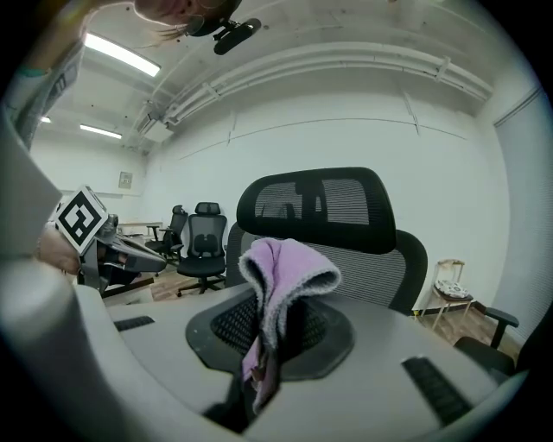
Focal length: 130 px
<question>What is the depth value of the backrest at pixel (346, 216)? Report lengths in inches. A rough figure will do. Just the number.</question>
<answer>9</answer>
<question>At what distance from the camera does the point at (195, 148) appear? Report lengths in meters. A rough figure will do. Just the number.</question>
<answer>2.03</answer>
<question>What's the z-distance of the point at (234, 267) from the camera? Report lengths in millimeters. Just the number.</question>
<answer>397</answer>
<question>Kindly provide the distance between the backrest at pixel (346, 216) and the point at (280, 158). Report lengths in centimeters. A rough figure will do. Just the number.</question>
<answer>137</answer>
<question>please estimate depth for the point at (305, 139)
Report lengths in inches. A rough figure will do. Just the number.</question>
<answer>51</answer>
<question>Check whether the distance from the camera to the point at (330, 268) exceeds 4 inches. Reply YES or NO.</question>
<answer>NO.</answer>
